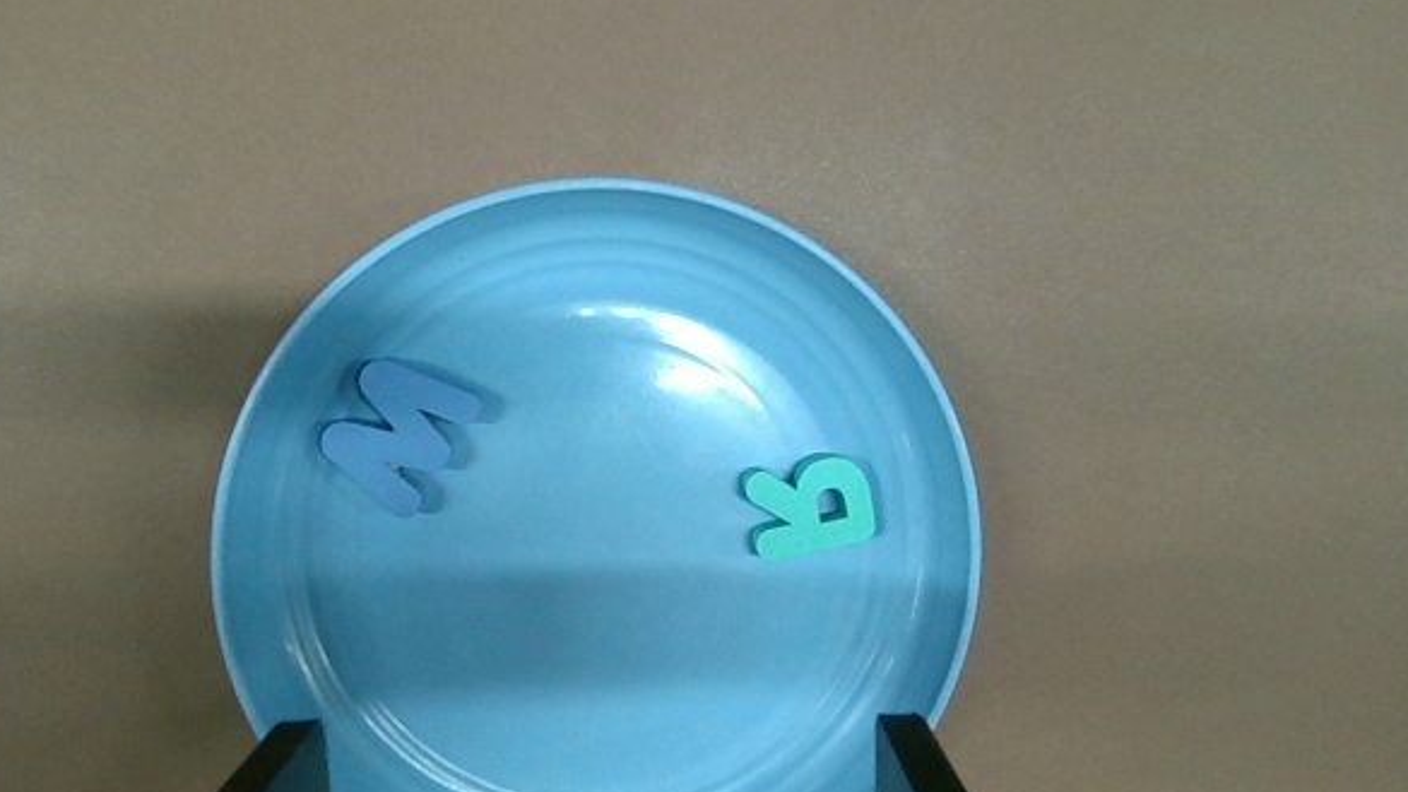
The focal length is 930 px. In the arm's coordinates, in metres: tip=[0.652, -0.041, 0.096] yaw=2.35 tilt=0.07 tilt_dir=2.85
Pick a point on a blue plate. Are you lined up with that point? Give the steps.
Blue plate: pixel (598, 516)
Going straight down, the gripper lands at: (601, 575)
Error right in the image ≈ 0.000 m
Error up in the image ≈ 0.017 m
Image right, in the arm's axes = (cos(yaw), sin(yaw)) = (cos(2.35), sin(2.35)) = (-0.703, 0.711)
Image up, in the arm's axes = (-sin(yaw), cos(yaw)) = (-0.711, -0.703)
Move = error right × image right + error up × image up = 0.000 × (-0.703, 0.711) + 0.017 × (-0.711, -0.703) = (-0.012, -0.012) m
Target = tip + move = (0.652, -0.041) + (-0.012, -0.012) = (0.640, -0.053) m
Length of the move = √((-0.012)² + (-0.012)²) = 0.017 m
Lined up (within 0.02 m)? 0.017 < 0.02, so yes
